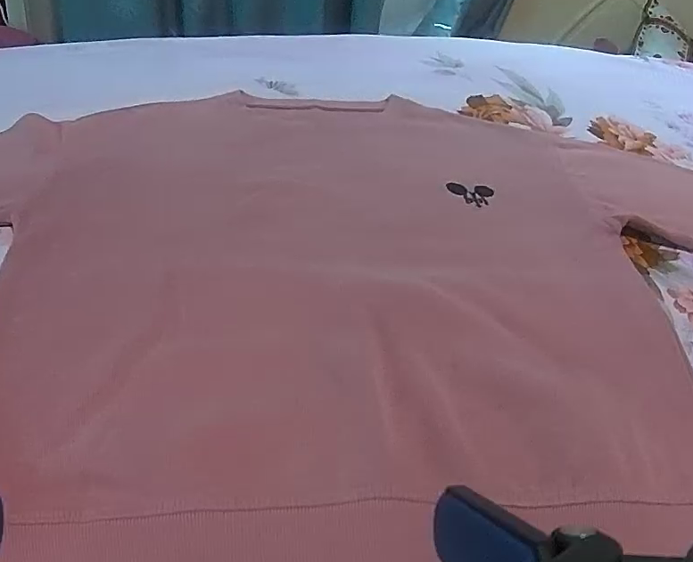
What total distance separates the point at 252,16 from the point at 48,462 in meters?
1.549

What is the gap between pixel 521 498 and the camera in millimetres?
357

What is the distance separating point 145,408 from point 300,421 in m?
0.091

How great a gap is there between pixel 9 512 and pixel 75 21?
159.7cm

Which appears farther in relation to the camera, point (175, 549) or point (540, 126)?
point (540, 126)

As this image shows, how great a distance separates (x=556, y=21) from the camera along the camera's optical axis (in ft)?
5.836

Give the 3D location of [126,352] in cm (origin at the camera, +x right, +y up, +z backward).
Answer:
(-13.9, -4.5, -40.5)

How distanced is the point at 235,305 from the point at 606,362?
26.8 cm

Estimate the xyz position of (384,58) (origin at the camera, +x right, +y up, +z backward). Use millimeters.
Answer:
(59, 296, -857)

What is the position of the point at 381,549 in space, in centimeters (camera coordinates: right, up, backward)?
(2.1, -13.7, -32.3)

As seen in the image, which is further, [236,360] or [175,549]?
[236,360]

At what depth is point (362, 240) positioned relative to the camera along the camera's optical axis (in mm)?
531

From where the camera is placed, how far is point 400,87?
2.587ft

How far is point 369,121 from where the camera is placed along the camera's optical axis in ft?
2.301

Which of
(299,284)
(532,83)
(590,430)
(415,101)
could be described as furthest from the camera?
(532,83)

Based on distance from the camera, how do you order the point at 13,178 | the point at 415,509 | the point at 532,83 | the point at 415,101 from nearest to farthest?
the point at 415,509, the point at 13,178, the point at 415,101, the point at 532,83

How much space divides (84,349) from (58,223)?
0.150 meters

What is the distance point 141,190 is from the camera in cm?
55.2

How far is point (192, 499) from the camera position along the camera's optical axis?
33.0 centimetres

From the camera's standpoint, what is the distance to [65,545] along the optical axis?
297 millimetres

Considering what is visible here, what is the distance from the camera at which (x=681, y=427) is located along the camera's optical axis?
412mm

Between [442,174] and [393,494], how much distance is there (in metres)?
0.362

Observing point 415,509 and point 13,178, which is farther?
point 13,178
